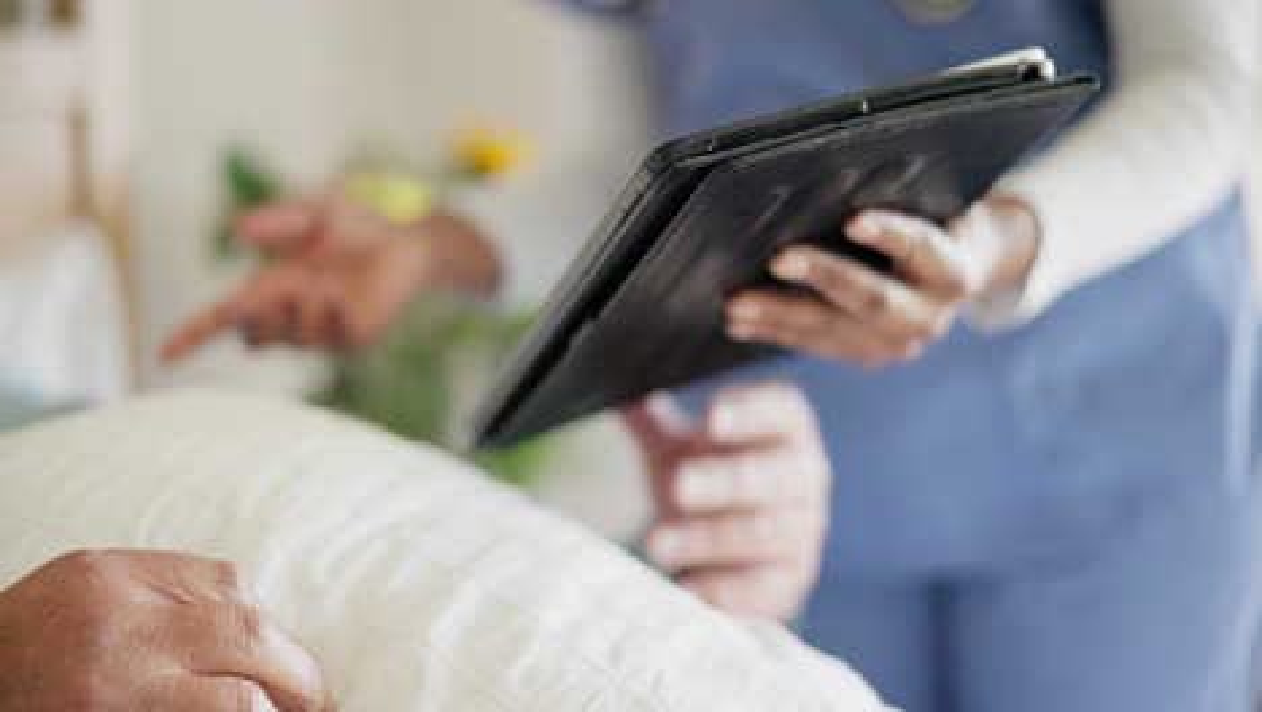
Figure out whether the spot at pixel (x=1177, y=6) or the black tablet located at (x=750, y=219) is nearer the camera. The black tablet located at (x=750, y=219)
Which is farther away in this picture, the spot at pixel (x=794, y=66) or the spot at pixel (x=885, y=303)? The spot at pixel (x=794, y=66)
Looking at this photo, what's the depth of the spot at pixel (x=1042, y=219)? 0.885 metres
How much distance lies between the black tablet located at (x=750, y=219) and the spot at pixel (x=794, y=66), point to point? 0.318 metres
